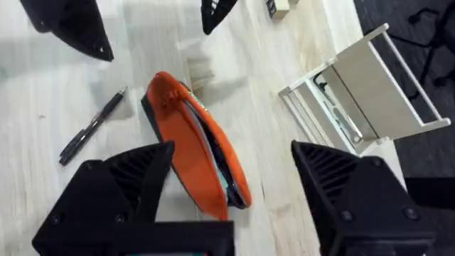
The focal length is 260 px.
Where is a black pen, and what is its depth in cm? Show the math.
Location: (84, 134)
Edges: (60, 162), (125, 86)
Size in the image = √((125 - 60)² + (162 - 86)²) = 100 px
Actual size ≈ 14.1 cm
Depth = focal length × actual size / size in the image = 260 × 14.1 / 100 = 36.7 cm
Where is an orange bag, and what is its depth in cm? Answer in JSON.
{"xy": [207, 168], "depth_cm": 34.9}
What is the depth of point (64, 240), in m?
0.097
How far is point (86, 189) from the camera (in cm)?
12.3
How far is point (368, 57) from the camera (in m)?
0.433
